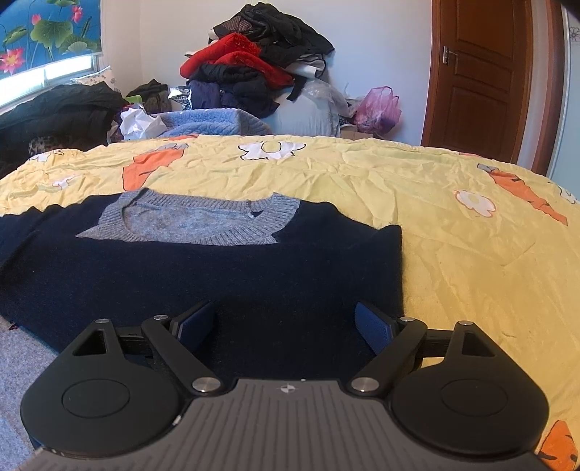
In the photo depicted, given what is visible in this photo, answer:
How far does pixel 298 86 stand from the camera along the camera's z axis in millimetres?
1486

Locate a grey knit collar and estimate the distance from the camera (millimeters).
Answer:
(196, 217), 238 millimeters

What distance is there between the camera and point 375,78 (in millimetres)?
1676

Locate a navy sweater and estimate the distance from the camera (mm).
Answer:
(203,275), 163 mm

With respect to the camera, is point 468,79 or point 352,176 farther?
point 468,79

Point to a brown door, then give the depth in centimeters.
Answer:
(482, 76), 133.2 centimeters

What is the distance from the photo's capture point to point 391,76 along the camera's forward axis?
5.348 feet

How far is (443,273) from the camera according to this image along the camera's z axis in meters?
0.175

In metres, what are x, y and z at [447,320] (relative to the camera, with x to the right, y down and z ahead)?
(0.099, 0.048, 0.142)

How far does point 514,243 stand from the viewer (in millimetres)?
200

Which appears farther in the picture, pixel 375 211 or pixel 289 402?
pixel 375 211

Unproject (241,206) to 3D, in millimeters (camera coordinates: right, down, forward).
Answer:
(-44, -35, 256)

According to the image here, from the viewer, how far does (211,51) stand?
1229mm

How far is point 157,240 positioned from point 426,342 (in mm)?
211

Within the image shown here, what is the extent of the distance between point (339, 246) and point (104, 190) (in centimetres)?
31.4

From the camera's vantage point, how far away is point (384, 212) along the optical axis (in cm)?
24.3

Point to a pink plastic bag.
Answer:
(379, 109)

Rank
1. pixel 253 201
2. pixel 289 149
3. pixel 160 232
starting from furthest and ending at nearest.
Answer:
pixel 289 149 → pixel 253 201 → pixel 160 232

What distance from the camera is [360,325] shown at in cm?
12.3

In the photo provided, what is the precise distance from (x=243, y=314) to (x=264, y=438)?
0.104m

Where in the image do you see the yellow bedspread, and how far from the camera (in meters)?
(453, 254), 0.191 meters

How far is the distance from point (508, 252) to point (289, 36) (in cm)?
180.5
